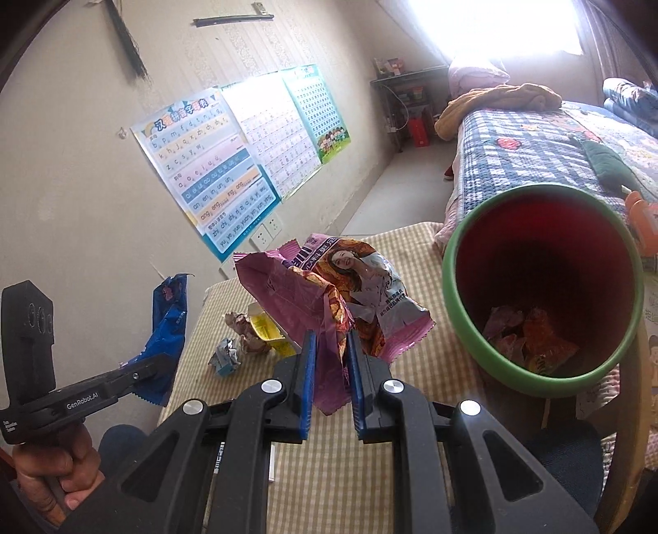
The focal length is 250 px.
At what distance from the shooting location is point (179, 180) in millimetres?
677

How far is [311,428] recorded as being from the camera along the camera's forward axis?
0.271 metres

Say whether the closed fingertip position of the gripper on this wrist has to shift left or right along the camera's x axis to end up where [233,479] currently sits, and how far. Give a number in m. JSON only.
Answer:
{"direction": "left", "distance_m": 0.023}

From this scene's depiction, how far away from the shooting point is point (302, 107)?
1.100m

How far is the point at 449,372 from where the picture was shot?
255 mm

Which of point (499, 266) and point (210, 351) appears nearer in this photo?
point (499, 266)

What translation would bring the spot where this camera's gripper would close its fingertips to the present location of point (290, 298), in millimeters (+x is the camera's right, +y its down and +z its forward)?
(-24, -24, 18)

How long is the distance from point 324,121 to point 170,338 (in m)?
1.428

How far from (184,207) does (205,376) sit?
569 mm

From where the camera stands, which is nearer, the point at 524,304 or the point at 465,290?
the point at 465,290

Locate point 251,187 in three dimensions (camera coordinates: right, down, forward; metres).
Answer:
(-0.308, -0.356, 0.924)

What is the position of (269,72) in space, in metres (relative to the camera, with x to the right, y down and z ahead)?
(-0.285, -0.969, 0.885)

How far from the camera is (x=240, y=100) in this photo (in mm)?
802

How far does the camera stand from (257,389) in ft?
0.250

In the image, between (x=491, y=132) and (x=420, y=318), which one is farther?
(x=491, y=132)

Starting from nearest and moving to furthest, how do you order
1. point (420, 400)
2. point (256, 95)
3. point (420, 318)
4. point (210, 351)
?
point (420, 400), point (420, 318), point (210, 351), point (256, 95)

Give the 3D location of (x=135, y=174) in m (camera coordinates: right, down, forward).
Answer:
(-0.584, -0.309, 0.547)

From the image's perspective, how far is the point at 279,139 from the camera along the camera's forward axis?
3.310 ft

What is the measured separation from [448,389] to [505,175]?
432 mm

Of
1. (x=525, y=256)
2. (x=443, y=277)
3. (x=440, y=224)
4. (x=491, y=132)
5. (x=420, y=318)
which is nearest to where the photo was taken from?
(x=420, y=318)

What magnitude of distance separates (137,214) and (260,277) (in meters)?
0.689

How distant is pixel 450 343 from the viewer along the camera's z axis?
280 mm

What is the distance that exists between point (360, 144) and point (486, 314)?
1.582m

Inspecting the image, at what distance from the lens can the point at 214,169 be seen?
779mm

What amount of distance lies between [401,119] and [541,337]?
2347 mm

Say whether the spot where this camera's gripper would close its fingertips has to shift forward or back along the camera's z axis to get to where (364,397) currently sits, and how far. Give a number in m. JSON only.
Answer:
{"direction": "back", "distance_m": 0.056}

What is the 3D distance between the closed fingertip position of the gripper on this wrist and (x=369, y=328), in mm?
24
